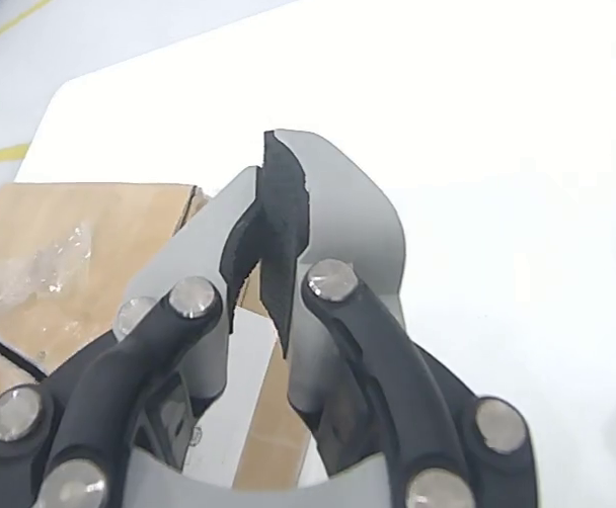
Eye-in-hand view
- Pixel 548,59 is how far from the camera, in cm?
= 32.9
- Which object, pixel 564,435 or pixel 381,7, has more distance to the camera?
= pixel 381,7
- Estimate how far from the lens pixel 278,89 is. [cm]
= 49.8
- depth from camera for pixel 357,442
[cm]
= 8.4
